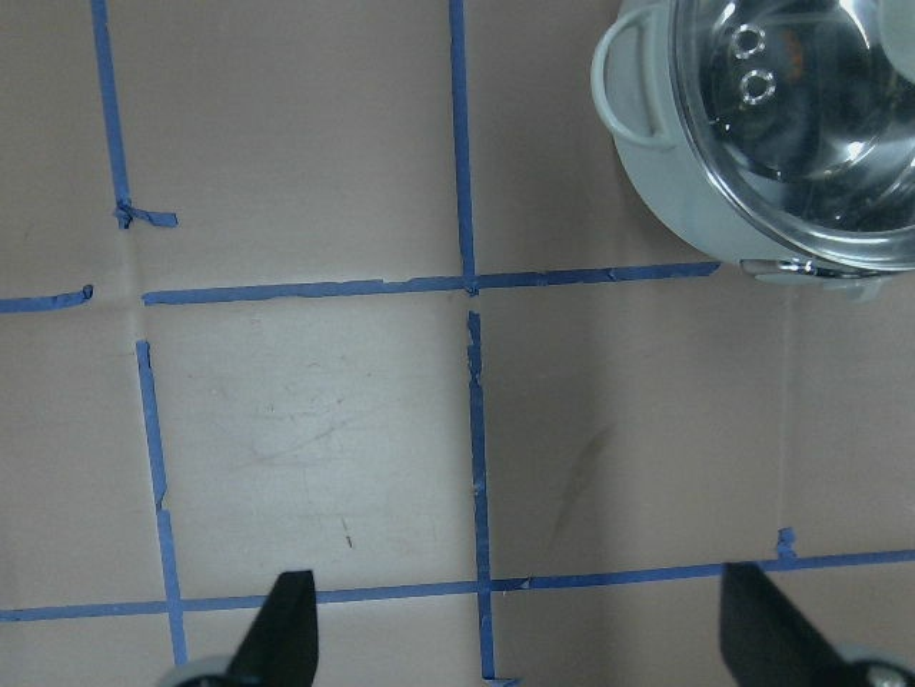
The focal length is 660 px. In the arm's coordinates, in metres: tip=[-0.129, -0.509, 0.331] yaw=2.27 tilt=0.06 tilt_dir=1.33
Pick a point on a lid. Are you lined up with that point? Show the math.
Lid: pixel (795, 106)
Going straight down, the gripper lands at: (461, 354)
Error right in the image ≈ 0.213 m
Error up in the image ≈ 0.165 m
Image right, in the arm's axes = (cos(yaw), sin(yaw)) = (cos(2.27), sin(2.27)) = (-0.644, 0.765)
Image up, in the arm's axes = (-sin(yaw), cos(yaw)) = (-0.765, -0.644)
Move = error right × image right + error up × image up = 0.213 × (-0.644, 0.765) + 0.165 × (-0.765, -0.644) = (-0.263, 0.057) m
New position = tip + move = (-0.129, -0.509) + (-0.263, 0.057) = (-0.392, -0.452) m
Length of the move = √((-0.263)² + 0.057²) = 0.269 m
Lined up (within 0.02 m)? 0.269 ≥ 0.02, so no
